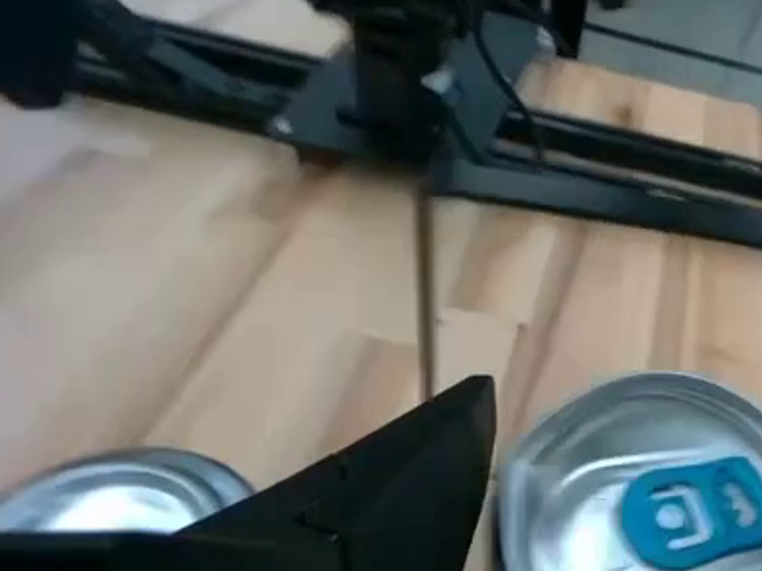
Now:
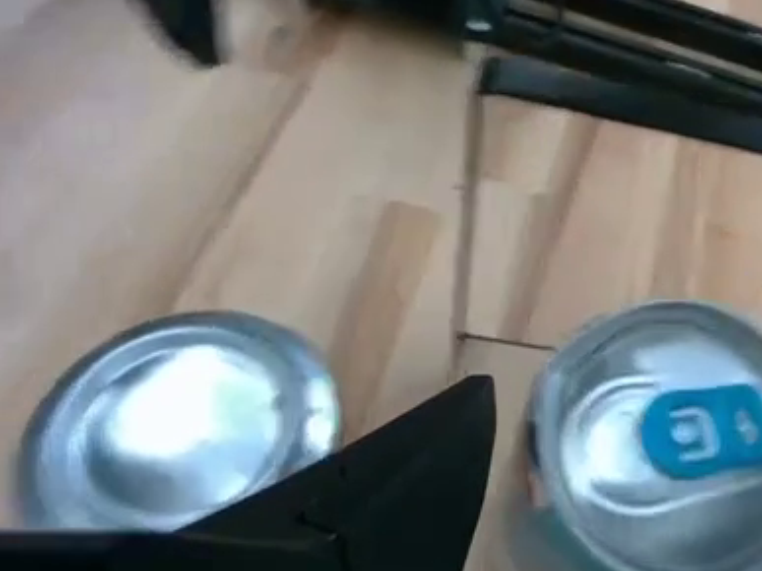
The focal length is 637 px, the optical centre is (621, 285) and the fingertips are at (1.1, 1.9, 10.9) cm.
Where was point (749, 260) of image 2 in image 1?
[746, 382]
